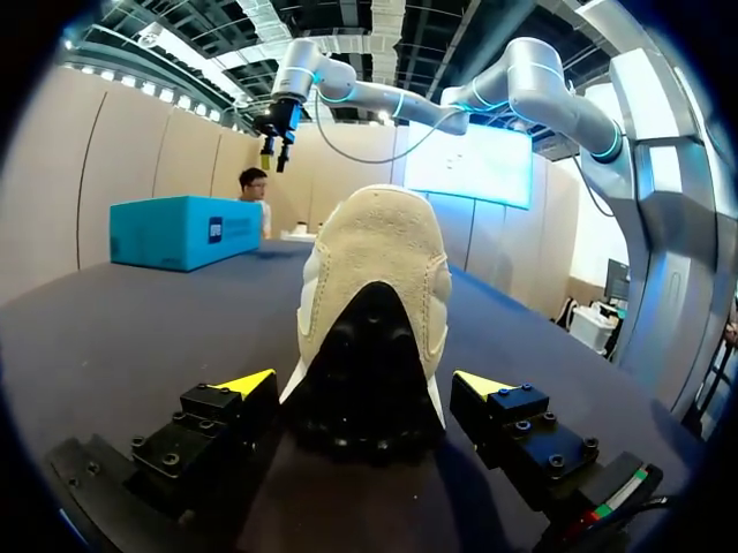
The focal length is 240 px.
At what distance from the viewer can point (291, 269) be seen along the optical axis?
48.6cm

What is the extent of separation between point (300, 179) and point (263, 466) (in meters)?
2.580

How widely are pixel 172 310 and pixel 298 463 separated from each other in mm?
234

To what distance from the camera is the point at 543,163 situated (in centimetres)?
179.8

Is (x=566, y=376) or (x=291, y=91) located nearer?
(x=566, y=376)

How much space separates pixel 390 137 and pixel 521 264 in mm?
1798

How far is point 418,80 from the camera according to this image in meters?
3.573

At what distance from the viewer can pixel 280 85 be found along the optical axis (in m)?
0.415

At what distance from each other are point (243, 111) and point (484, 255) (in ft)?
19.385

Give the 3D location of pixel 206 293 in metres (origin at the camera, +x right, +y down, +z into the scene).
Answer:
(-0.219, 0.015, 0.284)

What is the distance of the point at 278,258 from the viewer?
1.878ft

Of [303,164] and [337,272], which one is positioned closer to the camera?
[337,272]

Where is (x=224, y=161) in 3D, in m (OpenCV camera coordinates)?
(-1.564, -1.324, 2.110)

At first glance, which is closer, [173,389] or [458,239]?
[173,389]

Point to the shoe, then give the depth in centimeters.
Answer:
(375, 278), 8.6 centimeters

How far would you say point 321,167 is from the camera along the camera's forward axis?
7.382 ft

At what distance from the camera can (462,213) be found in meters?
2.011

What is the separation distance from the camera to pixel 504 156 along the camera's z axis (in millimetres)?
1501
